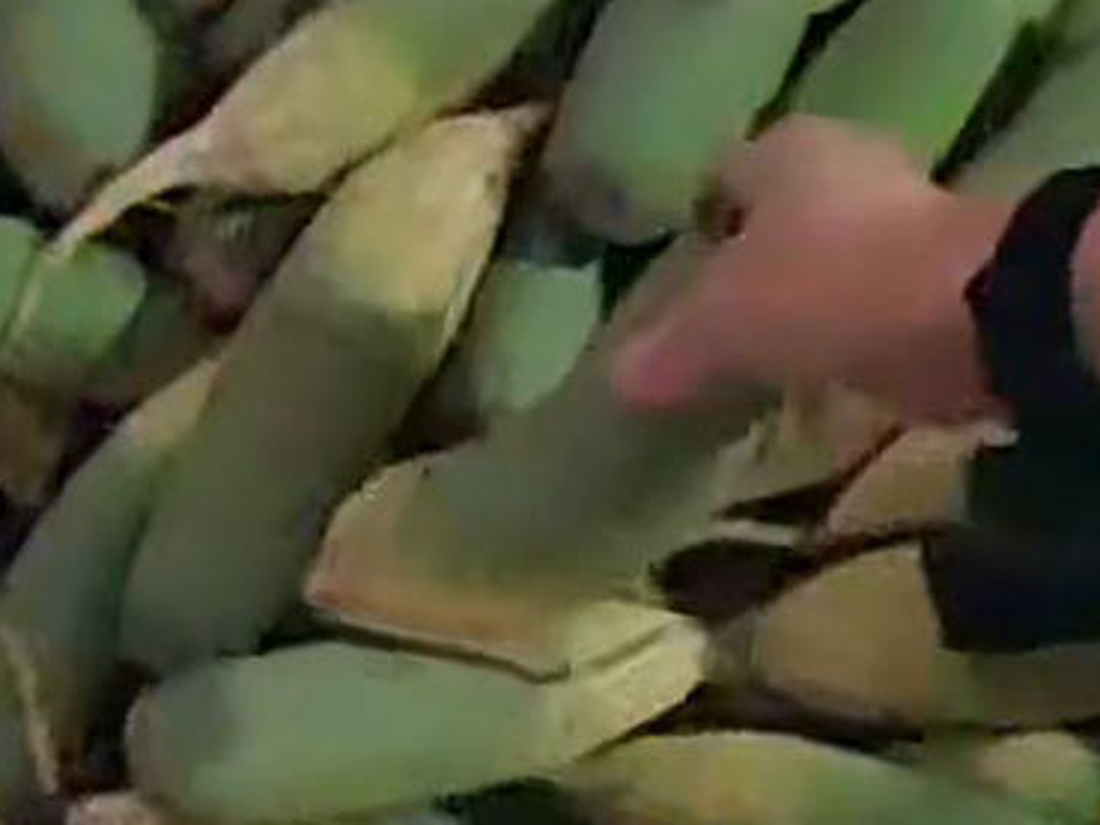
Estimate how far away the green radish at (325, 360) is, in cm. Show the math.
Edge pixels: (492, 110), (150, 676)
Physical size ~ 20.5 cm
Size in pixels = sqrt((492 - 150)**2 + (676 - 110)**2) = 661 px
Focal length ~ 2350 px
Distance from the camera = focal length * physical size / size in pixels = 2350 * 20.5 / 661 = 72.9 cm
